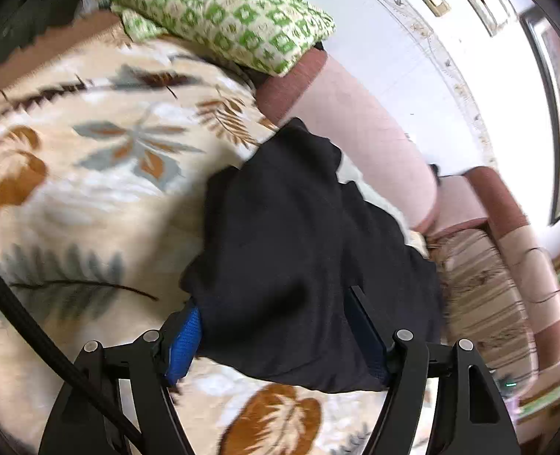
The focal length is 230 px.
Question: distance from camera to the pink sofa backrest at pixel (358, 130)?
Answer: Around 20.9 in

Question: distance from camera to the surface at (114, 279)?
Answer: Around 5.7 in

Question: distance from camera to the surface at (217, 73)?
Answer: Around 15.2 in

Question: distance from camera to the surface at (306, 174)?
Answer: Around 8.2 in

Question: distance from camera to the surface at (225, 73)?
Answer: Around 16.1 in

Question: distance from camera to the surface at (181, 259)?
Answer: Around 7.9 in

